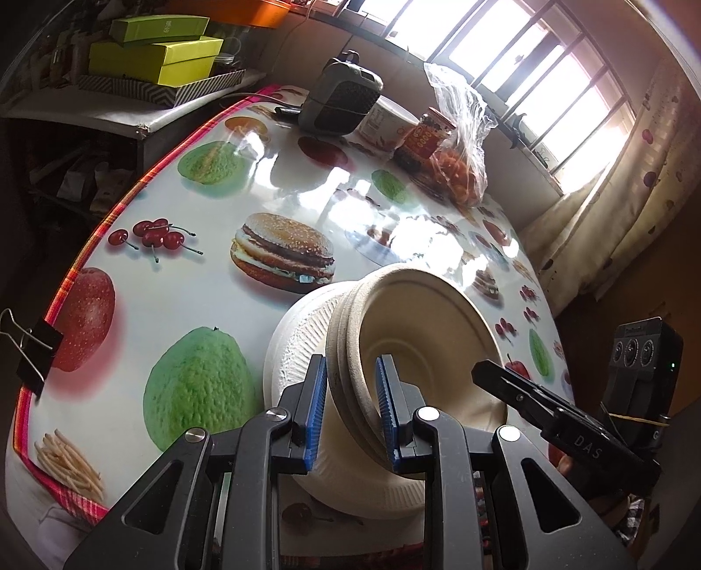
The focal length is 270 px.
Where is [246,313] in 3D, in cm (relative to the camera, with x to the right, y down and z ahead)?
(-7.4, 1.3, 18.6)

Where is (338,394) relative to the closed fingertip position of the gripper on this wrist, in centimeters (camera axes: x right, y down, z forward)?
(-0.4, 0.9, -1.7)

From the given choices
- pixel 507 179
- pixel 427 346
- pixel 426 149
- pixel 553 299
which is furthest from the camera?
pixel 507 179

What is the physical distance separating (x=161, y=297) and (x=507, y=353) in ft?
1.30

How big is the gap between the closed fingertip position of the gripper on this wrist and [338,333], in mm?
19

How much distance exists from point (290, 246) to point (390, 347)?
12.5cm

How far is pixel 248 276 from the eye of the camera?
7.92 inches

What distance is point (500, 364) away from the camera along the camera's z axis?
0.17 meters

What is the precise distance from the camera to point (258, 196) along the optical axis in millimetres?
250

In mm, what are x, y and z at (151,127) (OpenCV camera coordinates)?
(-273, -231, 242)

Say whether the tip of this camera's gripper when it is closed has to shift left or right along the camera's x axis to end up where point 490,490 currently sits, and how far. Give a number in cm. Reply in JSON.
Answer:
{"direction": "right", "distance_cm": 4.3}

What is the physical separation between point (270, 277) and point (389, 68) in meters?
0.67

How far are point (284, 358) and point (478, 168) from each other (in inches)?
22.67

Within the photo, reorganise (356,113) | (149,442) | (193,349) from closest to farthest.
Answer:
(149,442) < (193,349) < (356,113)

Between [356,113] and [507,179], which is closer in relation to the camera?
[356,113]

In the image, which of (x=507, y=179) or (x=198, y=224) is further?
(x=507, y=179)

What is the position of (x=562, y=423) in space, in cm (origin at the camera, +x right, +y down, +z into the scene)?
(11.6, 7.0, 10.0)

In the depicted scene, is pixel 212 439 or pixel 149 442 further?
pixel 149 442

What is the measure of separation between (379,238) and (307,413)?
25.3 centimetres

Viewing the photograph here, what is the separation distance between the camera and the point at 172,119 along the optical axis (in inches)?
10.97

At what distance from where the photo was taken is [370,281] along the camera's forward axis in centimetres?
14.5

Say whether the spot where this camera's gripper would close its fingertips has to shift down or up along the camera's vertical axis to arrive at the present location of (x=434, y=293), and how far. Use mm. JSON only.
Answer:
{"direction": "up", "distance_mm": 37}

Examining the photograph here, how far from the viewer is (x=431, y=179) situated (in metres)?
0.51

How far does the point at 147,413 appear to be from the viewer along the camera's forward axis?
0.385 feet

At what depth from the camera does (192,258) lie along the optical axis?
7.21 inches

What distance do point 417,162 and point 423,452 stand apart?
0.51m

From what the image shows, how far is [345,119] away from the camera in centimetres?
37.5
